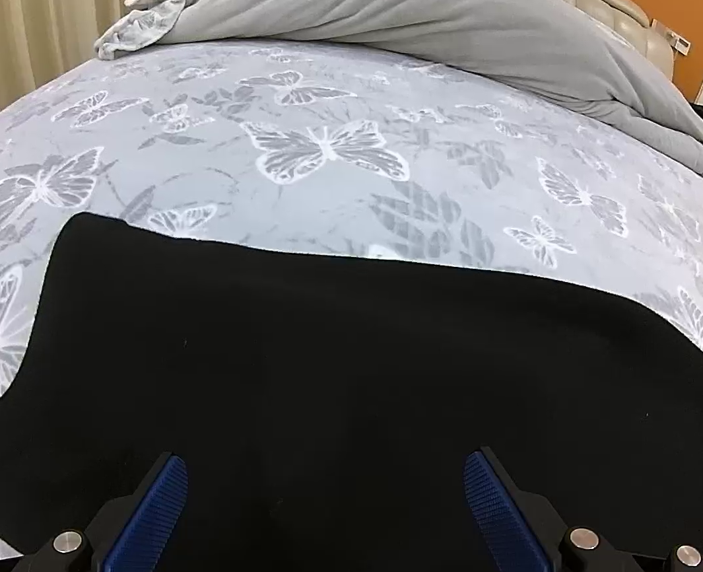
What's the range from the camera to the spot at (418, 117)? (Unit: cm) 46.0
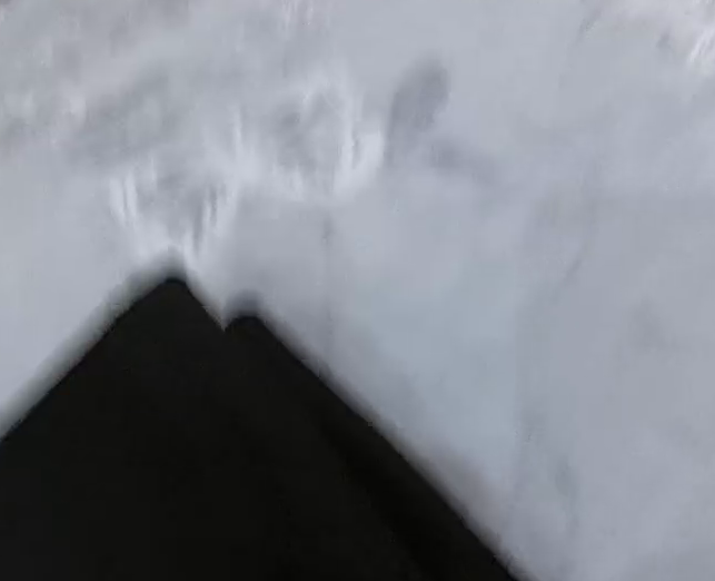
What's the range from the camera to the spot at (166, 445)? (Unit: cm) 17.4
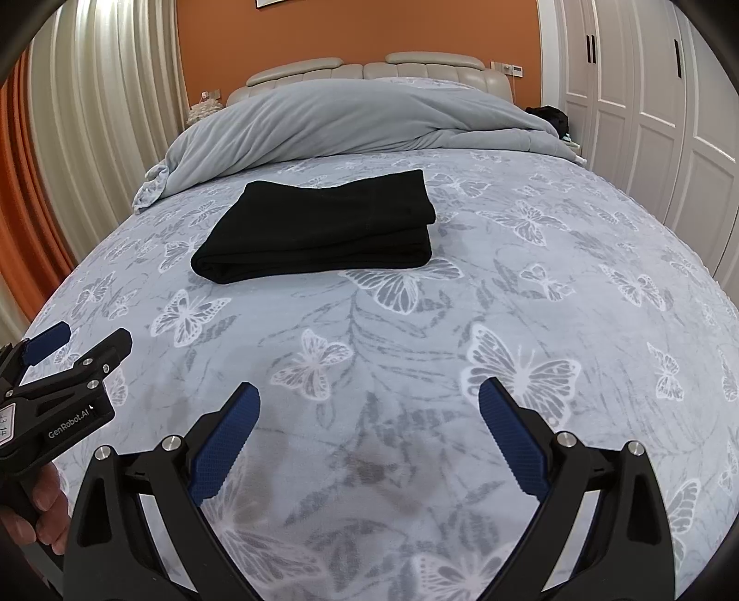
What's the range from the camera to the spot at (292, 329)? (Unit: cm) 26.4
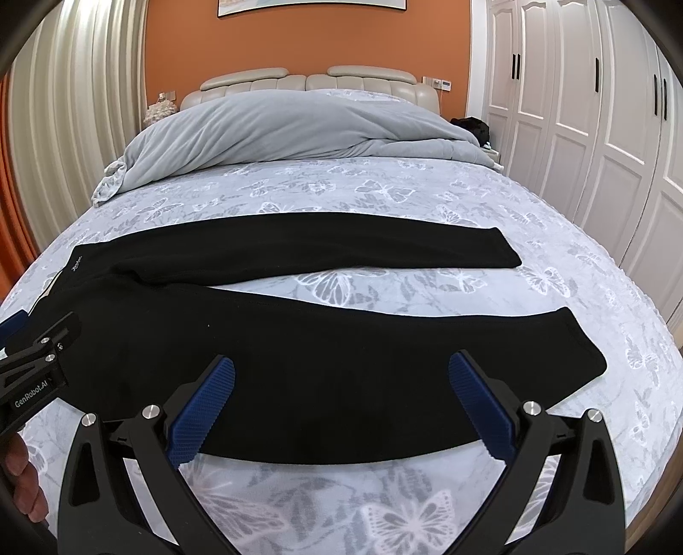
What's the range from the camera to the spot at (435, 106)? (Unit: cm) 142.6
